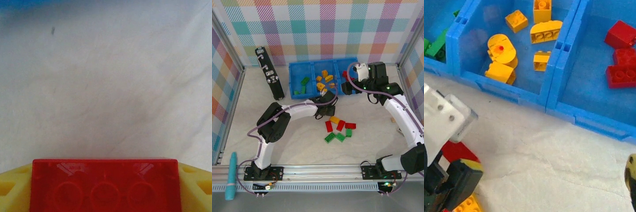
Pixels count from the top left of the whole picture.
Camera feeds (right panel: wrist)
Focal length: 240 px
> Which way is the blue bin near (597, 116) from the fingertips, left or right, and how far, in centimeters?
12.0 cm to the right
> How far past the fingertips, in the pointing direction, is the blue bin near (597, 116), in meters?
Approx. 0.187 m
